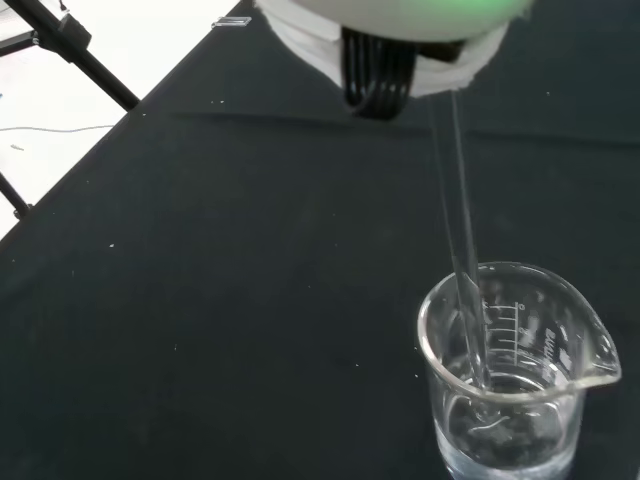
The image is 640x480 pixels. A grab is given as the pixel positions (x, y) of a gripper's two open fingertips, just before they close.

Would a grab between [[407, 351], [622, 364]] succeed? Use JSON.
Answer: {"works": true}

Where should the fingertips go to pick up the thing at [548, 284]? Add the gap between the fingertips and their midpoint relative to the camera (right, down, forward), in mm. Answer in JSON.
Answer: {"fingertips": [[405, 356], [632, 377]], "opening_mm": 90, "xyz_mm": [80, 53, 258]}

